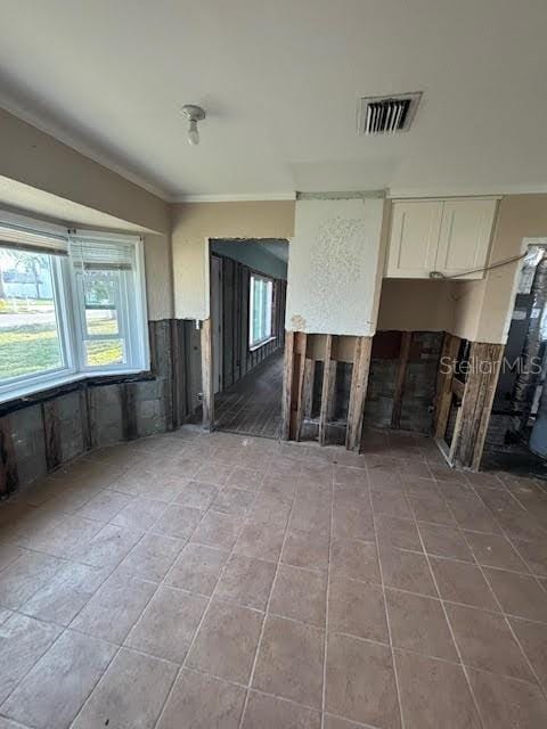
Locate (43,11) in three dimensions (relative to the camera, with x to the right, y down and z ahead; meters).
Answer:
(-0.83, -1.28, 1.11)

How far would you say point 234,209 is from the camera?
300cm

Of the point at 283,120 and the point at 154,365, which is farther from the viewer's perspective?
the point at 154,365

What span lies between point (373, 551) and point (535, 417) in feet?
8.98

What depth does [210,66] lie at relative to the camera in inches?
53.2

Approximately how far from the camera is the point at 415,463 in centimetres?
302

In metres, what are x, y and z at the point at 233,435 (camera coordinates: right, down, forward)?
(-0.46, 0.80, 3.43)

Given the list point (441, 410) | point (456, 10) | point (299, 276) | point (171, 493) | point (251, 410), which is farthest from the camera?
point (251, 410)

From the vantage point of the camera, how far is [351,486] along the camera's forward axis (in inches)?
102

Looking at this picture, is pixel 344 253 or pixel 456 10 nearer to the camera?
pixel 456 10

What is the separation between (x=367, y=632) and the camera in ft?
4.78

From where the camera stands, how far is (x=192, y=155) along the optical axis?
218 centimetres

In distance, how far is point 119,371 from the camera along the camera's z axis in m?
3.13

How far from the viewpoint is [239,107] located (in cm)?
163

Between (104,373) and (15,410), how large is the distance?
0.86 meters

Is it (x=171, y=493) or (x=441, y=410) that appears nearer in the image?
(x=171, y=493)

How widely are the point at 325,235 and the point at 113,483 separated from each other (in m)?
2.79

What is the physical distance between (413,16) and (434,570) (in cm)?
260

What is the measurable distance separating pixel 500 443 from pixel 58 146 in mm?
4805

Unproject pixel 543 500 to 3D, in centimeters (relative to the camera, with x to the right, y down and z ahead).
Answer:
(221, 112, 251)

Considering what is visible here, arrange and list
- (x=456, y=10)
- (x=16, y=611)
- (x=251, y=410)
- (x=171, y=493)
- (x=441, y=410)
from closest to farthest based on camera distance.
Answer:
1. (x=456, y=10)
2. (x=16, y=611)
3. (x=171, y=493)
4. (x=441, y=410)
5. (x=251, y=410)

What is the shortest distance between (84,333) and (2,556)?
1857 millimetres

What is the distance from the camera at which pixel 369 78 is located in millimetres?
1370
